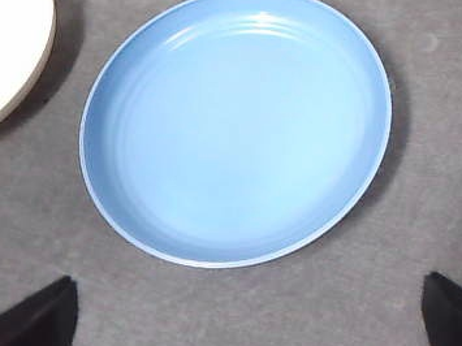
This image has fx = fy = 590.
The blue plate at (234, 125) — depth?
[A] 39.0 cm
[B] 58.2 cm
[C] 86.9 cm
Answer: A
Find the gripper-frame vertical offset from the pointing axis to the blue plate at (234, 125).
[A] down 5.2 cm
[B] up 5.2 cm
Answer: A
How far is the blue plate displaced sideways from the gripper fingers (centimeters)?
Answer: Left 1.0 cm
